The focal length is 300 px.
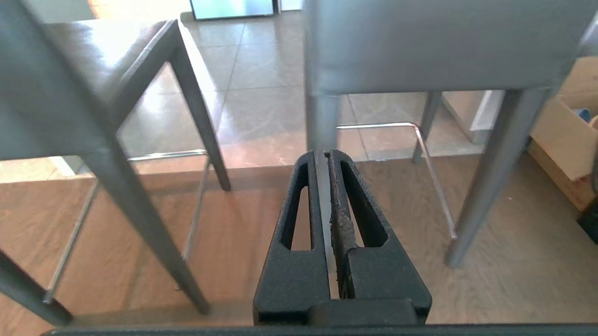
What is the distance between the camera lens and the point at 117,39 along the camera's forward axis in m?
0.55

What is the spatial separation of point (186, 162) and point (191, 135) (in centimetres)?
16.7

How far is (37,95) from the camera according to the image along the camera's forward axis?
316 millimetres

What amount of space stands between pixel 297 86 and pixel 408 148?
660 millimetres

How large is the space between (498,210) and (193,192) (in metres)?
0.98

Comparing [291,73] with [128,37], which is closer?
[128,37]

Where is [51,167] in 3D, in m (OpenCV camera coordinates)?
(-0.955, -0.015, 1.151)

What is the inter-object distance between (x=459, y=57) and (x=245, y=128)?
3.240 ft

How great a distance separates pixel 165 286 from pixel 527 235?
3.322ft

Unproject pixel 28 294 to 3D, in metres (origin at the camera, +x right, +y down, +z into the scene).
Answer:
(-0.564, 0.255, 0.625)

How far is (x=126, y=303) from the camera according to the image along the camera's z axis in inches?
30.26

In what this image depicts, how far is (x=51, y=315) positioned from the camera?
0.69 m

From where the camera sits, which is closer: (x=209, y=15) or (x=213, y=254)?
(x=213, y=254)

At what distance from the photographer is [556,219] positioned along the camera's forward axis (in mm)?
889

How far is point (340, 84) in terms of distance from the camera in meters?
0.44

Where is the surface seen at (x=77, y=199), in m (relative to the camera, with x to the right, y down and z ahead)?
(-0.766, 0.096, 1.032)

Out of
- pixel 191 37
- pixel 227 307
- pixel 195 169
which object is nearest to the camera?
pixel 227 307

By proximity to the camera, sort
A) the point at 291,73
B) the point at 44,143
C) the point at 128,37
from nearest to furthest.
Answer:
the point at 44,143, the point at 128,37, the point at 291,73

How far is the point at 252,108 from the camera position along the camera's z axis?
54.95 inches

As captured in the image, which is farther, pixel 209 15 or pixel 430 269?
pixel 209 15

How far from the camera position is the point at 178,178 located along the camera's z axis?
3.569 ft

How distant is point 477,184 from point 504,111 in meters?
0.17

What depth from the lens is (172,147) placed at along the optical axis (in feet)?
3.98
